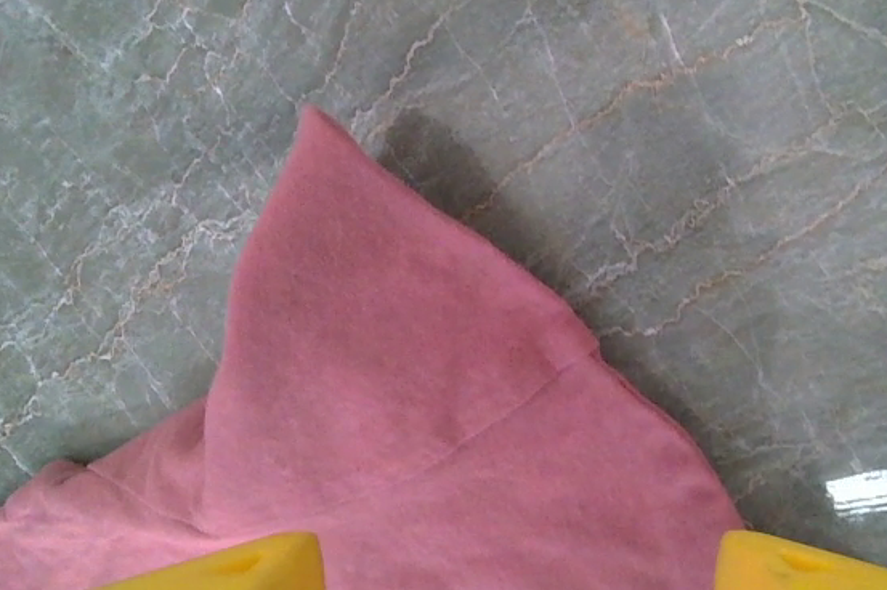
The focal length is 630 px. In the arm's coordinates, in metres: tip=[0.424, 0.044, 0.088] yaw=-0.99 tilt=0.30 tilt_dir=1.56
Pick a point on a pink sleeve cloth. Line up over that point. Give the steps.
Pink sleeve cloth: pixel (413, 428)
Going straight down, the gripper lands at: (581, 404)
Error right in the picture ≈ -0.039 m
Error up in the picture ≈ -0.007 m
Picture right, in the arm's axes = (cos(yaw), sin(yaw)) = (cos(-0.99), sin(-0.99)) = (0.549, -0.836)
Picture up, in the arm's axes = (-sin(yaw), cos(yaw)) = (0.836, 0.549)
Move = error right * picture right + error up * picture up = -0.039 * (0.549, -0.836) + (-0.007) * (0.836, 0.549) = (-0.027, 0.029) m
Target = tip + move = (0.424, 0.044) + (-0.027, 0.029) = (0.397, 0.073) m
Length of the move = sqrt((-0.027)^2 + 0.029^2) = 0.040 m
Lined up before the move (within 0.02 m)? 0.040 >= 0.02, so no
